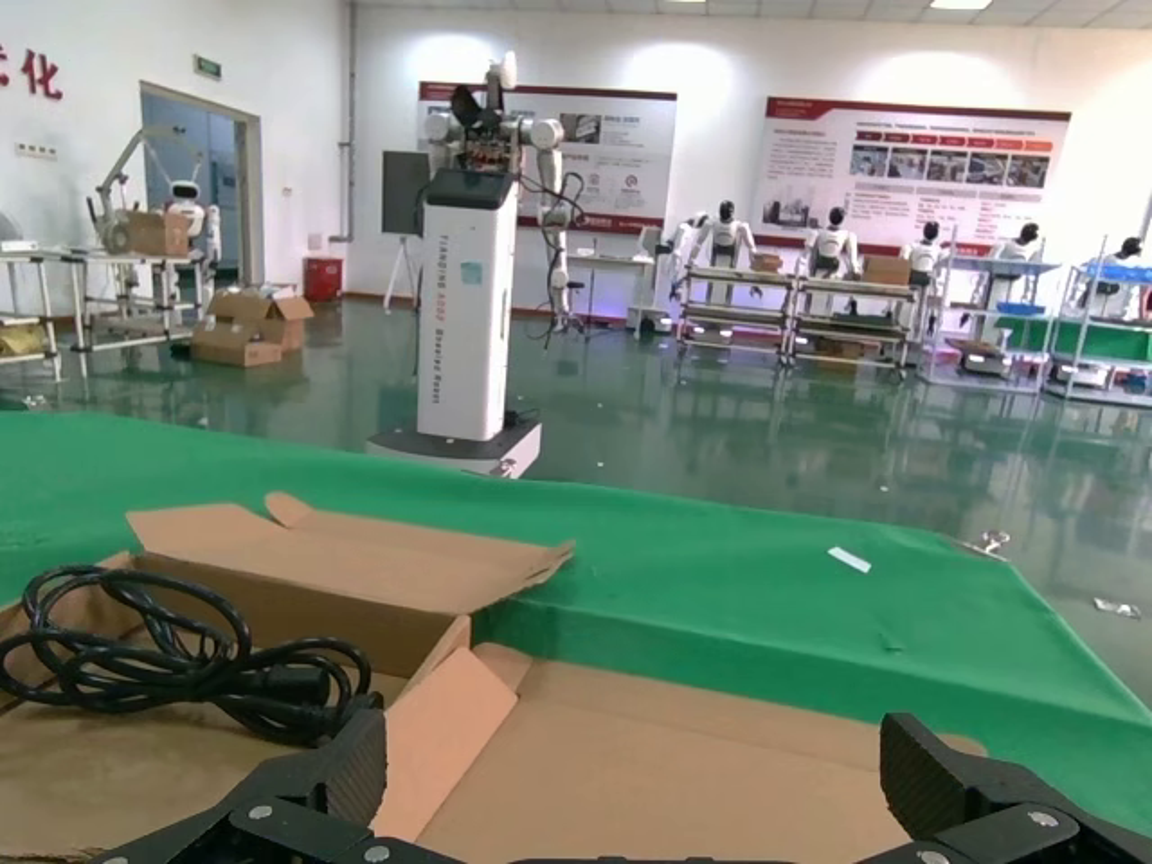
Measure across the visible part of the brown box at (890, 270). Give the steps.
Actual size ≈ 34.8 cm
Edges: (865, 268), (910, 273)
Apparent size = sqrt((910 - 865)^2 + (273 - 268)^2) = 45 px
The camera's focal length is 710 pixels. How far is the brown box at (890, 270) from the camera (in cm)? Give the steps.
Distance = focal length * actual size / apparent size = 710 * 34.8 / 45 = 549.1 cm
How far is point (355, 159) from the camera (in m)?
6.821
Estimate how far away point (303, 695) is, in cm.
39.0
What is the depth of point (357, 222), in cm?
694.2
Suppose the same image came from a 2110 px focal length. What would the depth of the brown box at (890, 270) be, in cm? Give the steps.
Distance = focal length * actual size / apparent size = 2110 * 34.8 / 45 = 1631.7 cm
